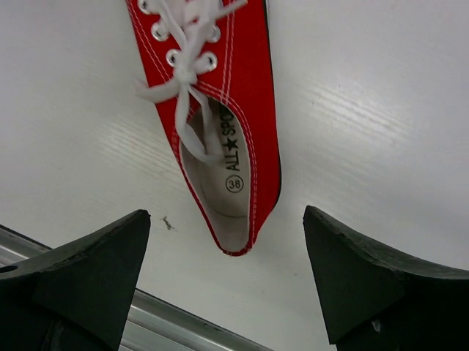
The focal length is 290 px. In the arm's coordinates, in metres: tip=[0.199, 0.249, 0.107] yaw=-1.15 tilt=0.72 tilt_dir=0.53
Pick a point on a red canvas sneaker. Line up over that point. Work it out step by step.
Red canvas sneaker: pixel (204, 47)
Going straight down, the gripper lands at: (234, 196)
Gap right in the image ≈ -0.015 m
Gap up in the image ≈ 0.090 m
Image right, in the arm's axes = (cos(yaw), sin(yaw)) = (cos(-1.15), sin(-1.15)) = (0.408, -0.913)
Image up, in the arm's axes = (-sin(yaw), cos(yaw)) = (0.913, 0.408)
Move = gap right * image right + gap up * image up = -0.015 * (0.408, -0.913) + 0.090 * (0.913, 0.408) = (0.076, 0.050) m
New position = tip + move = (0.199, 0.249) + (0.076, 0.050) = (0.275, 0.299) m
Distance to move = sqrt(0.076^2 + 0.050^2) = 0.091 m
Lined up before moving (within 0.02 m)? 0.091 >= 0.02, so no
